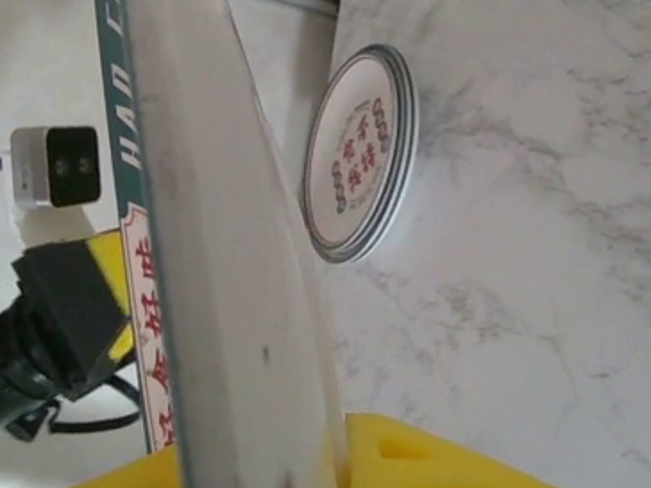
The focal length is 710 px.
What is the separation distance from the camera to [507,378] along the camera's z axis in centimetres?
44.4

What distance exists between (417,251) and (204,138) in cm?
50.8

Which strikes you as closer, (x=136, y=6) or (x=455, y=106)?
(x=136, y=6)

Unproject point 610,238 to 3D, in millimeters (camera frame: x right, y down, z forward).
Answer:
(153, -3, 381)

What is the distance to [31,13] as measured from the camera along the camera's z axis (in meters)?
0.723

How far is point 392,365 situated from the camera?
0.572 meters

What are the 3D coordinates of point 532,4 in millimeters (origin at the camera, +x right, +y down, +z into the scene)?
(140, -163, 466)

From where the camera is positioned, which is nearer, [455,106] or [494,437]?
[494,437]

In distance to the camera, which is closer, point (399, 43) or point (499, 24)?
point (499, 24)

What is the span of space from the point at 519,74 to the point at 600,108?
0.084m

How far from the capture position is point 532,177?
0.445m

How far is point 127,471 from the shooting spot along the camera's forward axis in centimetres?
7.5

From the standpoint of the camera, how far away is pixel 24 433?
389 mm

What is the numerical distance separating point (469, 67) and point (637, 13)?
16.1 cm

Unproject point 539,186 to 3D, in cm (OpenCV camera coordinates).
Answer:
(13.3, -3.6, 43.9)

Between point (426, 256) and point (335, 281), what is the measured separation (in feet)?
0.545

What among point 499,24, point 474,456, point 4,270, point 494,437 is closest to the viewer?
point 474,456

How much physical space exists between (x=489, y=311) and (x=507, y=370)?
4.2cm

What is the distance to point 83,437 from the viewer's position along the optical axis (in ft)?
2.552

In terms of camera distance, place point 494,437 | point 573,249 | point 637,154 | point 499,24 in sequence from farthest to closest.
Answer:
point 499,24
point 494,437
point 573,249
point 637,154

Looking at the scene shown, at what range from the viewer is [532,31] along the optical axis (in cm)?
46.3

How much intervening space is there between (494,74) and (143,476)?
0.466m

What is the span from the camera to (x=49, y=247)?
0.295 meters
